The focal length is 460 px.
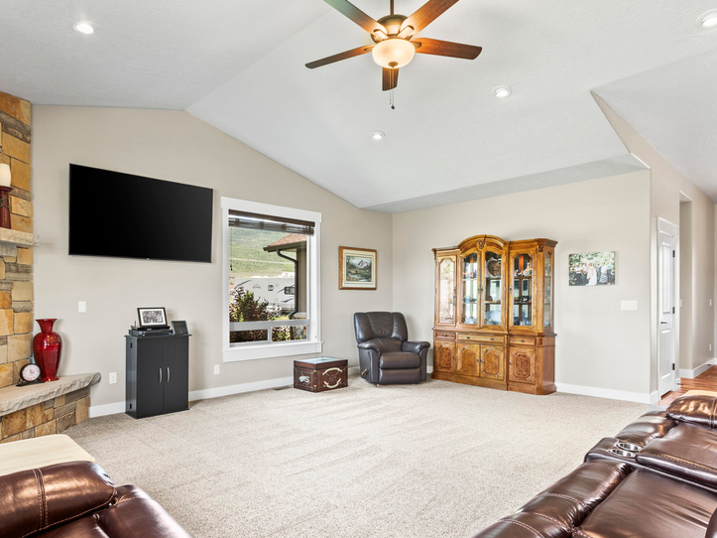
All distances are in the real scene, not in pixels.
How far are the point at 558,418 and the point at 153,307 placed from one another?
13.9 ft

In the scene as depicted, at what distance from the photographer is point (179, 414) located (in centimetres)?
438

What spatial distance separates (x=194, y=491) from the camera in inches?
103

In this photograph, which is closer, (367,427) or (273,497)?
(273,497)

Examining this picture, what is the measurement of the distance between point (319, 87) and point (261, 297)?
276 cm

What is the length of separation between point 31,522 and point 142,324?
11.1 ft

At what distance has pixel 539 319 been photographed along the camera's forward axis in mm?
5704

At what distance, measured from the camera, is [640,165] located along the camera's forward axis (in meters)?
5.12

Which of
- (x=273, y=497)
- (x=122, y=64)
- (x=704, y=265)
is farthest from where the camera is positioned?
(x=704, y=265)

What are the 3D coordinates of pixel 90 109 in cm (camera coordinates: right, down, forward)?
(-262, -154, 441)

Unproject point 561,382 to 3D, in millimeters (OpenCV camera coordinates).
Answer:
(2508, 1428, 5818)

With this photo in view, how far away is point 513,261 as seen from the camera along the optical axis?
5945 millimetres

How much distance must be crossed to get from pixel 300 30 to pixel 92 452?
3617mm

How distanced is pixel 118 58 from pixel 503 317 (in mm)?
4937

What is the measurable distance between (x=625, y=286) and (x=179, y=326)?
4932 mm

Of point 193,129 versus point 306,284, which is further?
point 306,284

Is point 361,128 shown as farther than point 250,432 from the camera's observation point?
Yes

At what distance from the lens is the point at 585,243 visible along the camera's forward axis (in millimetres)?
5716

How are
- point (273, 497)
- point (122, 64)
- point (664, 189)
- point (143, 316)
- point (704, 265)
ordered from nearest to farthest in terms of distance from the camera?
point (273, 497) < point (122, 64) < point (143, 316) < point (664, 189) < point (704, 265)

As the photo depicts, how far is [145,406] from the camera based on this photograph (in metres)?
4.23

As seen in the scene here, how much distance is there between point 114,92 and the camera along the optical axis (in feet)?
13.7

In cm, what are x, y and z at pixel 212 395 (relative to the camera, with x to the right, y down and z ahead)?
(-170, 147, 515)

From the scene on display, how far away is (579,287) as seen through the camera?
5758mm
